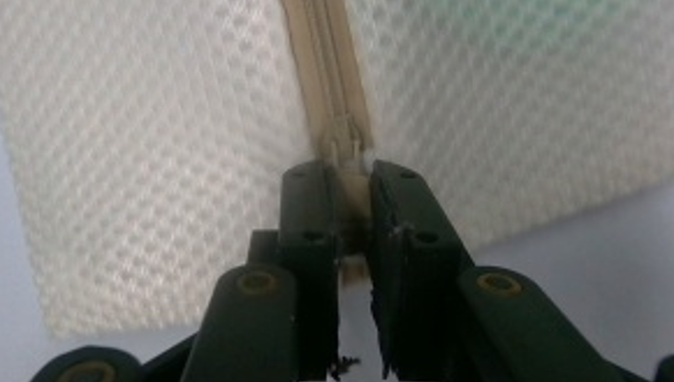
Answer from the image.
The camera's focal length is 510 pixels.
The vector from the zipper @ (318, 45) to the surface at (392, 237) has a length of 0.046 meters.
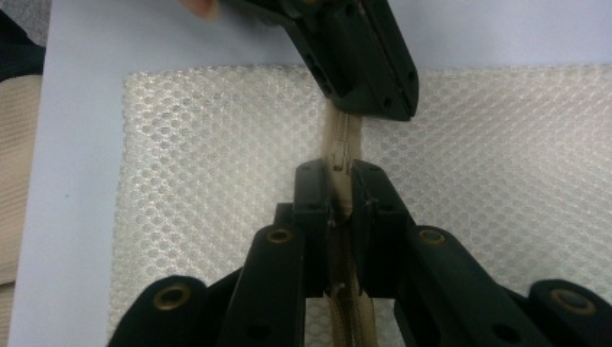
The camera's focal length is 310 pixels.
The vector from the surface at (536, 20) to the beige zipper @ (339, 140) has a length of 0.103 meters.
